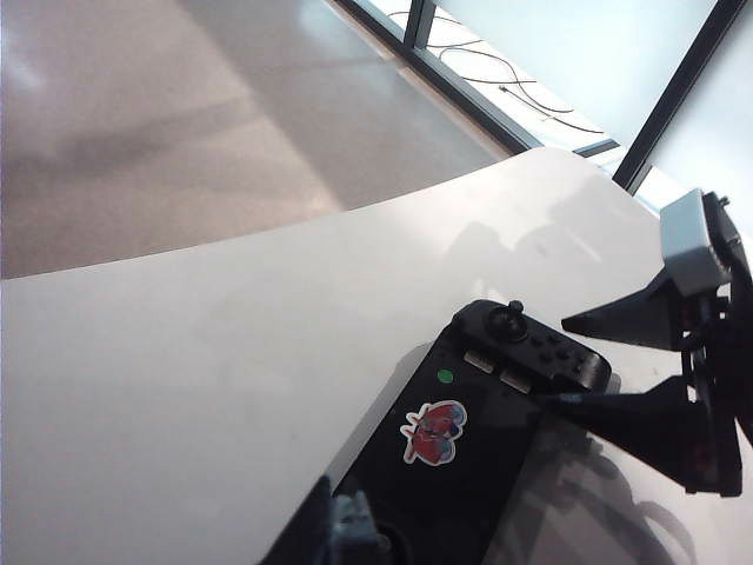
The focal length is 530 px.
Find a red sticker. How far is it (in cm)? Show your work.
Position in the image: (432, 430)
Endpoints: (433, 404), (433, 465)
Apparent size = 465 - 404 = 61 px
Actual size: about 3.6 cm
Distance = focal length * actual size / apparent size = 530 * 3.6 / 61 = 31.3 cm
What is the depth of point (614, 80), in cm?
151.8
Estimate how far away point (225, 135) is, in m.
1.655
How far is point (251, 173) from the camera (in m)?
1.560
